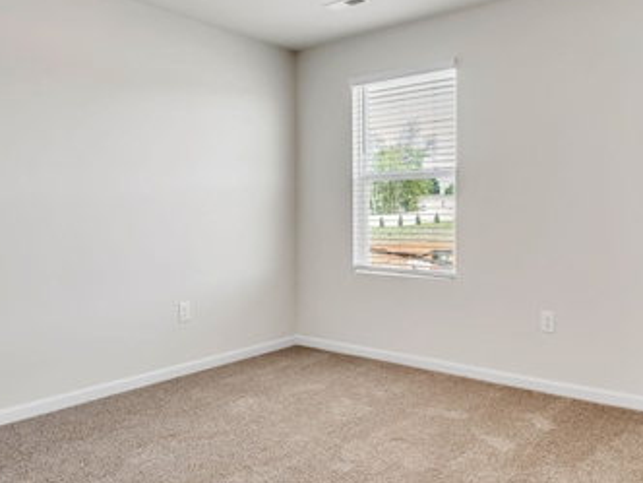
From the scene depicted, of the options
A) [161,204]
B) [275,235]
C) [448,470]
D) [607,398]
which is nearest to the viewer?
[448,470]

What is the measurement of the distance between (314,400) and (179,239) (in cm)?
144

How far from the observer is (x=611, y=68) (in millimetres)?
3103

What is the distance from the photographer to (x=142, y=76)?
380 cm

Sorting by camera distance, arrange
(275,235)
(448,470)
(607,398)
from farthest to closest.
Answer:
(275,235) → (607,398) → (448,470)

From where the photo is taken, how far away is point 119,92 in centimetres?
369

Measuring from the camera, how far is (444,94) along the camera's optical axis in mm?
3929

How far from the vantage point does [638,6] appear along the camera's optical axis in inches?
117

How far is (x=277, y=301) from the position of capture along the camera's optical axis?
4795 millimetres

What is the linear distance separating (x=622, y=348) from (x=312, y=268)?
242 centimetres

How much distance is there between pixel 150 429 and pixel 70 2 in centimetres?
241

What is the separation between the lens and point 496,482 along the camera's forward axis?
7.79ft

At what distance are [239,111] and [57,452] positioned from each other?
2.54 meters

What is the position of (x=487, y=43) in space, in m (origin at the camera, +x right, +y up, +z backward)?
(1.08, 1.28, -3.62)

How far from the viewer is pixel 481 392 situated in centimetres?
351

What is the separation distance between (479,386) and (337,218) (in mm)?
1691

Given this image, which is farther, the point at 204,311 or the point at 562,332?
the point at 204,311

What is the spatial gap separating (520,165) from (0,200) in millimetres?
2940

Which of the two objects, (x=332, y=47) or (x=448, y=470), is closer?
(x=448, y=470)

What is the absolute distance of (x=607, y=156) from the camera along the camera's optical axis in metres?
3.15

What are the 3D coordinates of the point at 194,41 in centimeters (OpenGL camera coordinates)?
(-87, 140, -408)

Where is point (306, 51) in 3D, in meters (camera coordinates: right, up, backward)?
(-0.11, 1.57, -4.73)

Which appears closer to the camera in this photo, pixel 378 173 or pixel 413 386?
pixel 413 386
